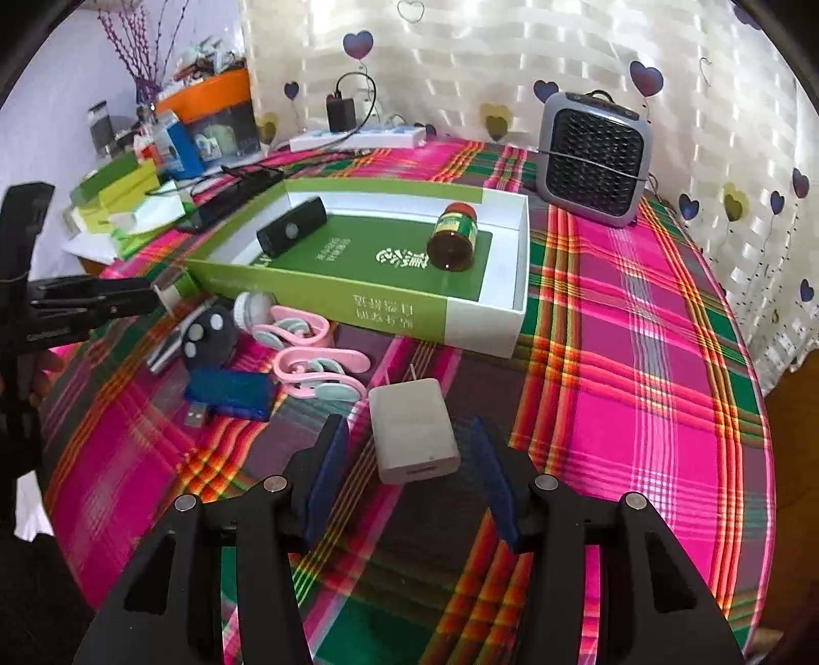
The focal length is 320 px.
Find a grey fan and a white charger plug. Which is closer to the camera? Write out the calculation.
Grey fan: at (594, 159), depth ≈ 22.4 cm
White charger plug: at (413, 433), depth ≈ 11.9 cm
Compare the depths: 11.9 < 22.4
Answer: white charger plug
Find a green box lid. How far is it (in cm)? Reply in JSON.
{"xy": [328, 294], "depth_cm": 16.8}
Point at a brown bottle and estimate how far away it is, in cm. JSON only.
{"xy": [454, 237], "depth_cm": 18.9}
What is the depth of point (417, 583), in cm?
9.6
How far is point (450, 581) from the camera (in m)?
0.10
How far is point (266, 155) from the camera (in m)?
0.52
